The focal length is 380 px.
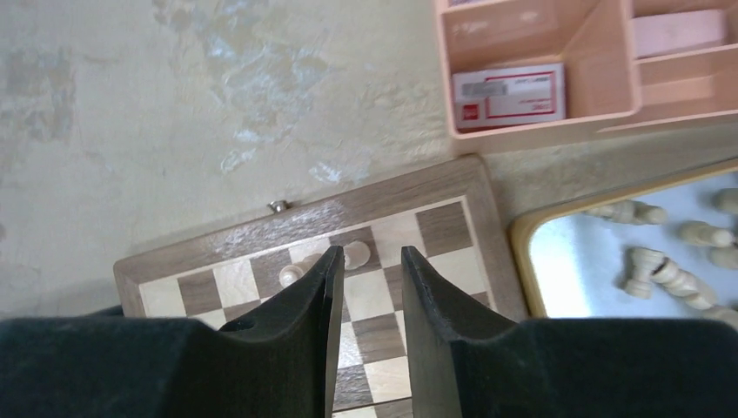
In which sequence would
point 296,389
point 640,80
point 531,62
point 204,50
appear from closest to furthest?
point 296,389 → point 640,80 → point 531,62 → point 204,50

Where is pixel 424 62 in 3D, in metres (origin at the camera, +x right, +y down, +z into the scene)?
(0.034, -0.109, 0.269)

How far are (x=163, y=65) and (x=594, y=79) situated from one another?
314 millimetres

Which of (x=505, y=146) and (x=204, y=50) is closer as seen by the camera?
(x=505, y=146)

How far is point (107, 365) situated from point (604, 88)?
231 mm

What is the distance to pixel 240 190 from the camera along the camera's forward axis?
29.6 centimetres

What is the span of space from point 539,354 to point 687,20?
25.1 cm

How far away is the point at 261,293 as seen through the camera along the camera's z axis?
10.57 inches

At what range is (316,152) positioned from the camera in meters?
0.284

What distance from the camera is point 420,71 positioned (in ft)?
0.886

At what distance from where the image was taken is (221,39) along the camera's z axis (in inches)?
11.64

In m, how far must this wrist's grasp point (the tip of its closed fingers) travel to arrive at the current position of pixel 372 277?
0.108

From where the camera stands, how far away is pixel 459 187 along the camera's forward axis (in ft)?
0.796

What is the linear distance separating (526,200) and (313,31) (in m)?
0.199

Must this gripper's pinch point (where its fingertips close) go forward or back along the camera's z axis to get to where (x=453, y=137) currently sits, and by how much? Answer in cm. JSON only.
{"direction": "forward", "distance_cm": 3.2}

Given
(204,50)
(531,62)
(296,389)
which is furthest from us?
(204,50)

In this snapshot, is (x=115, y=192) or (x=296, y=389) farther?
(x=115, y=192)

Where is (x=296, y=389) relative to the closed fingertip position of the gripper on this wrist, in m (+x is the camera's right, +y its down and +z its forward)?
(-0.012, 0.014, -0.088)

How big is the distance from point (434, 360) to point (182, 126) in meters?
0.306

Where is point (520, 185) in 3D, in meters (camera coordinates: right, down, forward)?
(0.100, -0.021, 0.259)

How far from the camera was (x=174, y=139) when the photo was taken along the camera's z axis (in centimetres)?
30.5

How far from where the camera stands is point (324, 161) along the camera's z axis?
0.284m

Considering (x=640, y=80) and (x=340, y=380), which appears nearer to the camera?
(x=640, y=80)

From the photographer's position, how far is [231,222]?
11.71 inches

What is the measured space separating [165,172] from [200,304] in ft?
0.371

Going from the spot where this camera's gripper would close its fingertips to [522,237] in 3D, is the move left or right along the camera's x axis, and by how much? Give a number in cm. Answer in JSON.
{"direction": "right", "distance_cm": 8.4}

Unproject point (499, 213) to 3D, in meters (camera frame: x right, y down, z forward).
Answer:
(0.078, -0.001, 0.239)
